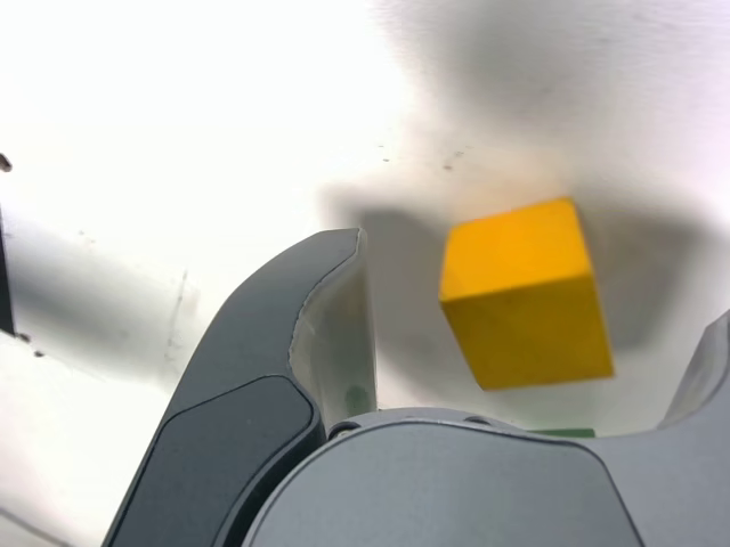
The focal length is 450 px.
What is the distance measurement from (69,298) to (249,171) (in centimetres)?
14.7

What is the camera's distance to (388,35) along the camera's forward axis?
12.3 centimetres

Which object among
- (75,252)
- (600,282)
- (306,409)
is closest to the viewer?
(306,409)

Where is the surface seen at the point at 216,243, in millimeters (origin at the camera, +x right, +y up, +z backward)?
(-61, 13, -186)

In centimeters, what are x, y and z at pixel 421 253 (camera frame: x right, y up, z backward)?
(2.2, 0.8, -16.5)

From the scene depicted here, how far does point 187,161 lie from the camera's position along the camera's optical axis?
6.47 inches

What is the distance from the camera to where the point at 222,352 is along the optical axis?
81mm

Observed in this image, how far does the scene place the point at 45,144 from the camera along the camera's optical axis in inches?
6.90

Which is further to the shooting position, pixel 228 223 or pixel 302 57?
pixel 228 223

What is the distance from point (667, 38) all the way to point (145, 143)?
0.165 m

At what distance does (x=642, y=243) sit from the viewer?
14.2cm

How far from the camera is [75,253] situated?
212mm

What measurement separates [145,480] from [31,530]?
0.718 m

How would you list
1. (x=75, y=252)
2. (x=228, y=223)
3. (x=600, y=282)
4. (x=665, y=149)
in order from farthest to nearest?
(x=75, y=252), (x=228, y=223), (x=600, y=282), (x=665, y=149)

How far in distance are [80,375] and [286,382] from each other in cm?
27.7

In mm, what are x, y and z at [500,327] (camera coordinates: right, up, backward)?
(39, -15, -125)

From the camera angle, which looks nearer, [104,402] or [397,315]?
[397,315]

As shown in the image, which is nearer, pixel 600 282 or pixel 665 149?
pixel 665 149

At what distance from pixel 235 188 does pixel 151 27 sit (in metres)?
0.057

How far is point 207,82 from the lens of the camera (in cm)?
14.4

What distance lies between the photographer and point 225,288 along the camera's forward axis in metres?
0.202

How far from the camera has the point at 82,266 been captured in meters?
0.216

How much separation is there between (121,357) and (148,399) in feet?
0.131
